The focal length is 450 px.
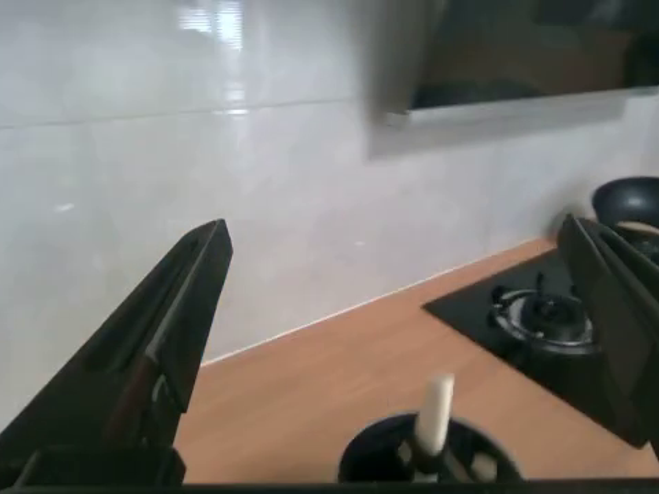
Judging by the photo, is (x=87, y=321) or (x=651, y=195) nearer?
(x=87, y=321)

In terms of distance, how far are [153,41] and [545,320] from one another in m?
0.752

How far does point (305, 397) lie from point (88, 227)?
379mm

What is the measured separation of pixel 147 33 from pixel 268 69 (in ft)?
0.524

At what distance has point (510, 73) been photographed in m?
0.717

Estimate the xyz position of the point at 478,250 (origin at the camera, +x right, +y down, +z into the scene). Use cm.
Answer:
(37.8, 0.8, 110.6)

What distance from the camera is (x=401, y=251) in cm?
94.6

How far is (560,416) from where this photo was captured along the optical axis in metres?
0.631

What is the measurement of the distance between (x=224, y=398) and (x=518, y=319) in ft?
1.753

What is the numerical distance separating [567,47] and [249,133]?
0.571 metres

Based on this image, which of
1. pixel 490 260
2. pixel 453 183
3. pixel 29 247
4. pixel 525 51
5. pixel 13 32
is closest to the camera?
pixel 13 32

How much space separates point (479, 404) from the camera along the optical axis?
657mm

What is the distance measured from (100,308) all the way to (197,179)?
0.225 m

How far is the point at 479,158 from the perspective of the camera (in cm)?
96.2

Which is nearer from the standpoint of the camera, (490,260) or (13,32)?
(13,32)

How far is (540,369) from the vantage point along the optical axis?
71.9cm

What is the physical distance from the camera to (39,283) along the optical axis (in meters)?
0.591

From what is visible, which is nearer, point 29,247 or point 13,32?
point 13,32

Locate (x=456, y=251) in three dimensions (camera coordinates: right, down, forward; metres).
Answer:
(0.306, 0.011, 1.056)

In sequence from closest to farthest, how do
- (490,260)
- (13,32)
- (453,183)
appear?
(13,32), (453,183), (490,260)

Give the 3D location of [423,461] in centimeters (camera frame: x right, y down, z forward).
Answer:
(6.9, 15.8, 32.1)

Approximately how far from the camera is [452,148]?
2.966ft

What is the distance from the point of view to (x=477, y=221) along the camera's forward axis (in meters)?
1.052
